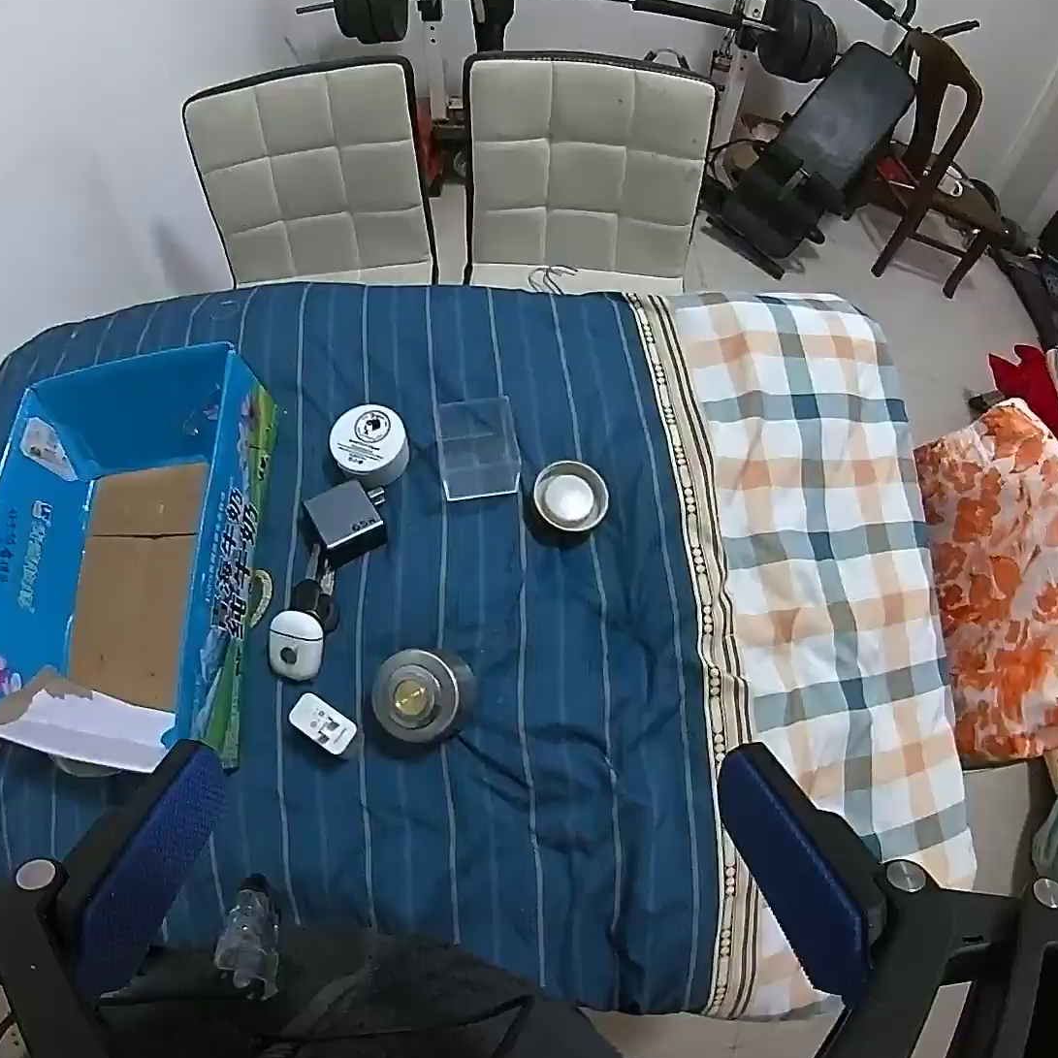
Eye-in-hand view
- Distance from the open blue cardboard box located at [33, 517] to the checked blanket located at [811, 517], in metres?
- That's roughly 0.748 metres.
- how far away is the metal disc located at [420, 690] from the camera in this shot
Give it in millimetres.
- Roughly 432 millimetres.
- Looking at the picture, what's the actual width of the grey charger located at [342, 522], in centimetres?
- Around 6.2 centimetres, I'd say.
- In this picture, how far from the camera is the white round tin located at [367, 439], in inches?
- About 20.2 inches from the camera.
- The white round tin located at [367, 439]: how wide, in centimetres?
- 6.8 centimetres
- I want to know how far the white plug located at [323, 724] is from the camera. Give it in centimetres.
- The camera is 42.1 centimetres from the white plug located at [323, 724].
